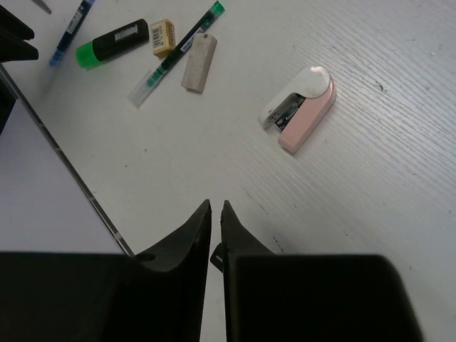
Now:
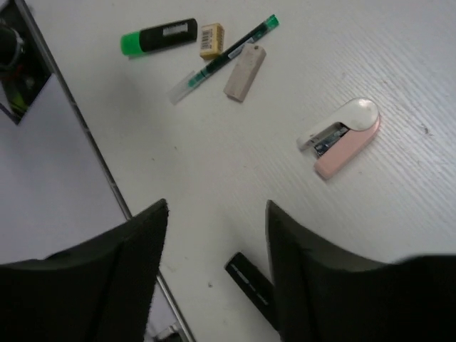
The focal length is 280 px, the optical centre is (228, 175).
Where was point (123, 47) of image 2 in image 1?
[79, 60]
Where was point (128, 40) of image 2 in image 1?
[83, 52]
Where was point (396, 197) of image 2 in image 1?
[364, 159]
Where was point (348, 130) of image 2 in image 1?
[304, 99]
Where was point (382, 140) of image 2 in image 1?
[341, 104]
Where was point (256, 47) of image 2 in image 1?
[206, 35]
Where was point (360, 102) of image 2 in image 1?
[310, 69]
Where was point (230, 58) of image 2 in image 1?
[183, 52]
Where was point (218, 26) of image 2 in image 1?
[166, 21]
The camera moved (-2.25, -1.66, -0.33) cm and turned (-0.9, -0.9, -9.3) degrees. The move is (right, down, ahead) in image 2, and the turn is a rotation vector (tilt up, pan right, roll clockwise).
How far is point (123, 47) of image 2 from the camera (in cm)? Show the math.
In image 1: (79, 60)
Lens distortion: small
With the camera's turn undone = (79, 60) rotated by (0.9, 0.9, 9.3) degrees = (104, 33)
Disparity in x = 104 - 123 = -19 px
Pixels from centre = 104 - 228 = -124 px
Depth = (focal length * move right - pixels from centre * move ahead) / disparity = (280 * (-2.25) - (-124) * (-0.33)) / (-19) = (-630 - 40.92) / (-19) = -670.92 / (-19) = 35.3 cm
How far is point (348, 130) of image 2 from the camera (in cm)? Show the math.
In image 1: (304, 99)
Lens distortion: small
With the camera's turn undone = (304, 99) rotated by (0.9, 0.9, 9.3) degrees = (321, 108)
Disparity in x = 321 - 348 = -27 px
Pixels from centre = 321 - 228 = 93 px
Depth = (focal length * move right - pixels from centre * move ahead) / disparity = (280 * (-2.25) - 93 * (-0.33)) / (-27) = (-630 - (-30.69)) / (-27) = -599.31 / (-27) = 22.2 cm
